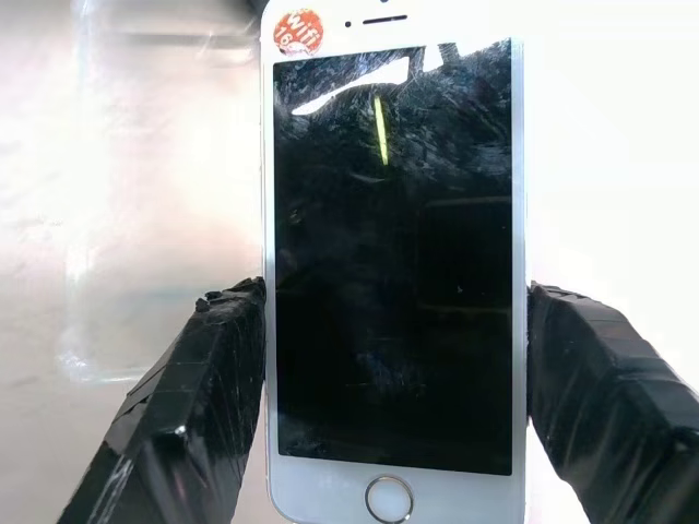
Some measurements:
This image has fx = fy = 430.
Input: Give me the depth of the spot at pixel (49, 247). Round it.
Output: 16 cm
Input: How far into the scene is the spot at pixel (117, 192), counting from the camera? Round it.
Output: 16 cm
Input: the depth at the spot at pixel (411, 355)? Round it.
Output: 8 cm
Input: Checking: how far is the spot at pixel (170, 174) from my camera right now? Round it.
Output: 16 cm
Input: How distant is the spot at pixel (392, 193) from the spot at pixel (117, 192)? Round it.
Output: 12 cm
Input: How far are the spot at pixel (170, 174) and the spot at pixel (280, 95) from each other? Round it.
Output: 8 cm
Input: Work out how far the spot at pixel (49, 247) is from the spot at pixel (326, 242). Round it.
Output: 12 cm
